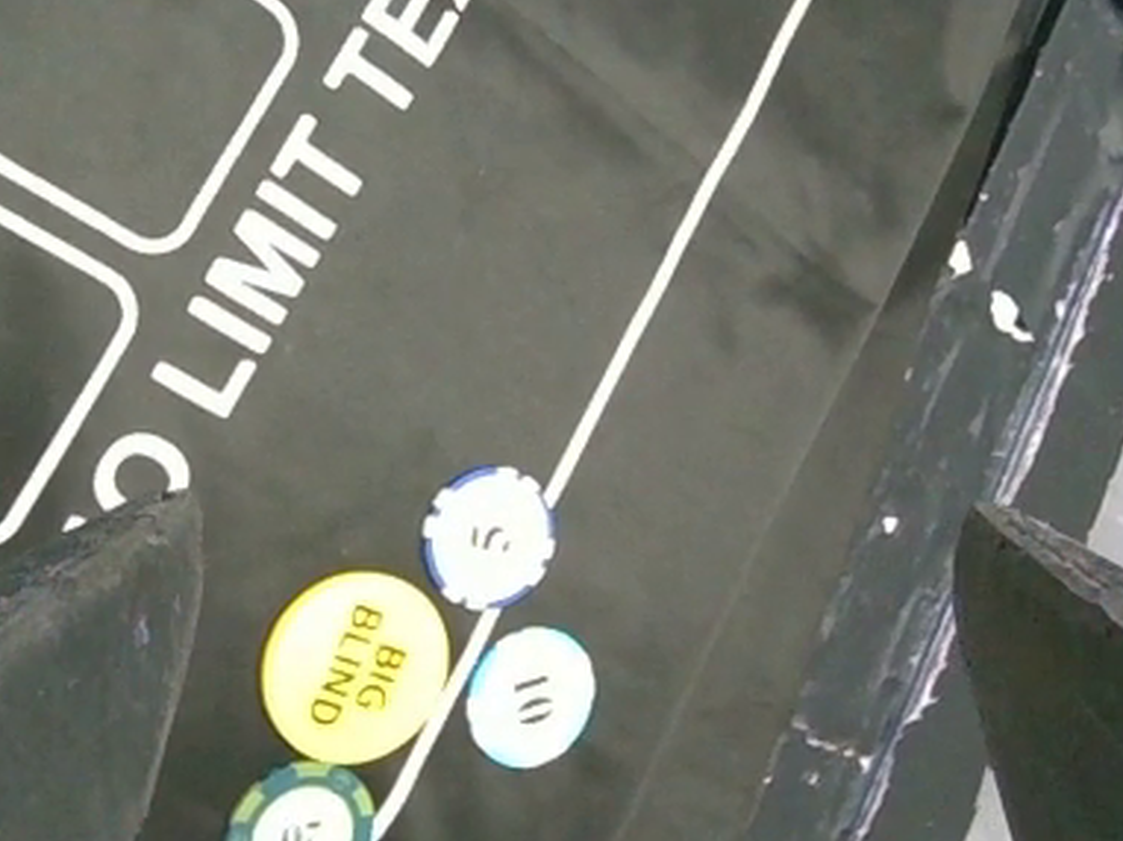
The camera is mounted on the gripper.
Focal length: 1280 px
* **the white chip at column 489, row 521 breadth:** 4 centimeters
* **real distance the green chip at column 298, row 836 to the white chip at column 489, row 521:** 10 centimeters
